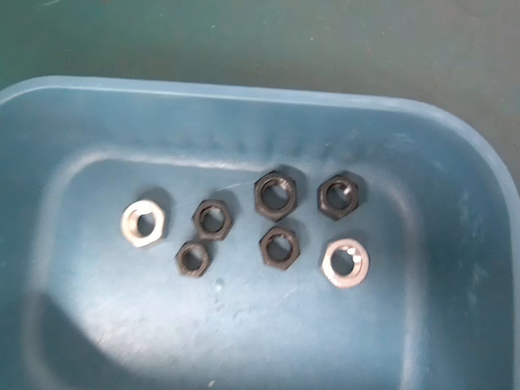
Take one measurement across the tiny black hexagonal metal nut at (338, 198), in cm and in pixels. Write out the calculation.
Actual span ≈ 2.1 cm
Endpoints: (328, 179), (347, 214)
Apparent span = √((347 - 328)² + (214 - 179)²) = 40 px
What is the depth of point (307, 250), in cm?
20.7
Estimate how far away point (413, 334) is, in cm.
19.7
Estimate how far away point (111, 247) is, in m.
0.21
